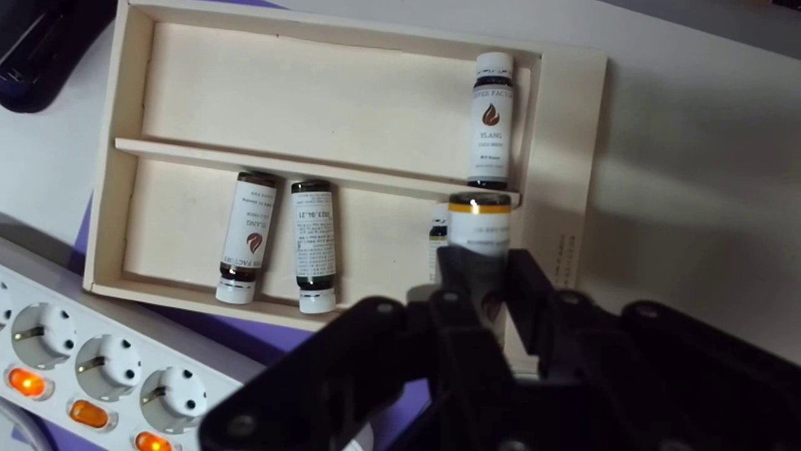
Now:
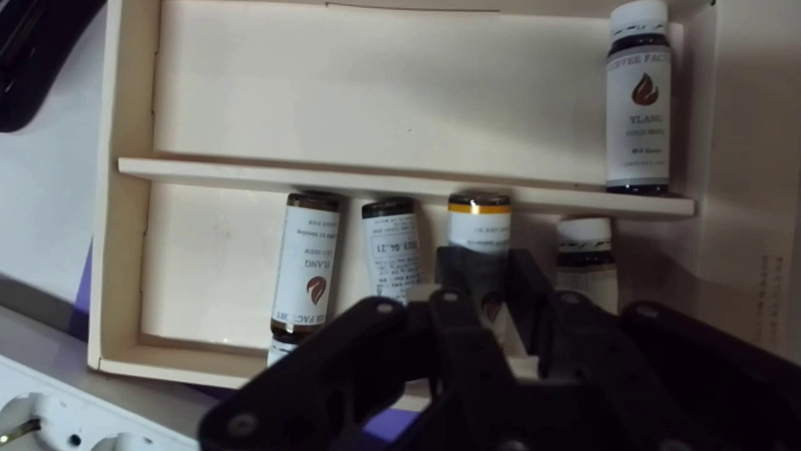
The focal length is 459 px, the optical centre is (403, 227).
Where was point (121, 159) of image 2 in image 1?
[117, 139]
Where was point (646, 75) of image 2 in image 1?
[491, 105]
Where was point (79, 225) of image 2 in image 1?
[81, 187]
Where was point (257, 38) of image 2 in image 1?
[224, 56]
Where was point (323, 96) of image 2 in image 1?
[271, 103]
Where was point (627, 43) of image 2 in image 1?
[484, 81]
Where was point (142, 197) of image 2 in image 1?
[131, 169]
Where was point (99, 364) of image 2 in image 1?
[91, 288]
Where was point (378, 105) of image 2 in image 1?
[311, 112]
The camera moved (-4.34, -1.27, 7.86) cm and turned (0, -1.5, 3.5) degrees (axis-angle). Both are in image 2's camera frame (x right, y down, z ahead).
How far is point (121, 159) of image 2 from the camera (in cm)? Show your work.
Match in image 1: (117, 139)
Lens distortion: small
Without the rotation = (117, 139) rotated by (0, 1.5, -3.5) degrees = (129, 157)
Disparity in x = 129 - 121 = 8 px, too small to triangulate
Depth ≈ 19.9 cm
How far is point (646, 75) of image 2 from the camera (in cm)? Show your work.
Match in image 1: (491, 105)
Lens distortion: small
Without the rotation = (491, 105) rotated by (0, 1.5, -3.5) degrees = (496, 99)
Disparity in x = 496 - 646 = -150 px
Pixels from centre = 496 - 403 = 93 px
Depth = (focal length * move right - pixels from centre * move ahead) / disparity = (459 * (-4.34) - 93 * 7.86) / (-150) = (-1992.06 - 730.98) / (-150) = -2723.04 / (-150) = 18.2 cm
